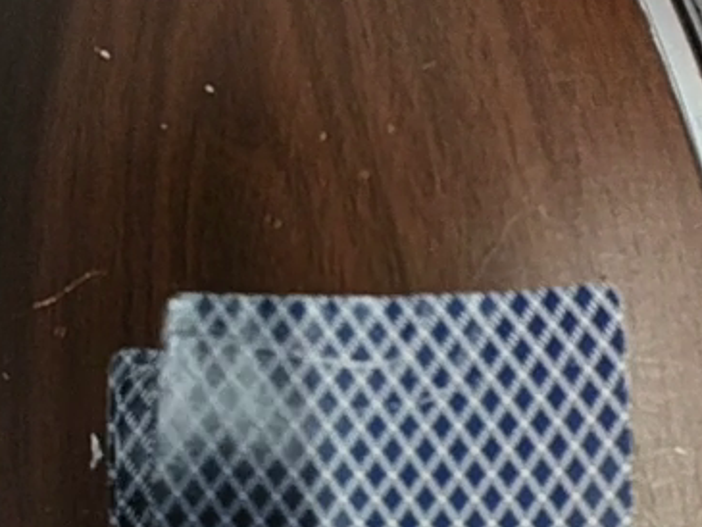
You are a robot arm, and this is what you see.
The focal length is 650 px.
> Determine whether the surface at column 354, row 476 is positioned farther from the camera than the surface at column 241, row 181. Reply YES or NO.
NO
> Determine whether the surface at column 266, row 81 is positioned farther from the camera than the surface at column 383, row 366. Reply YES or NO.
YES
> Determine whether the surface at column 560, row 233 is positioned farther from the camera than the surface at column 260, row 25. Reply YES or NO.
NO
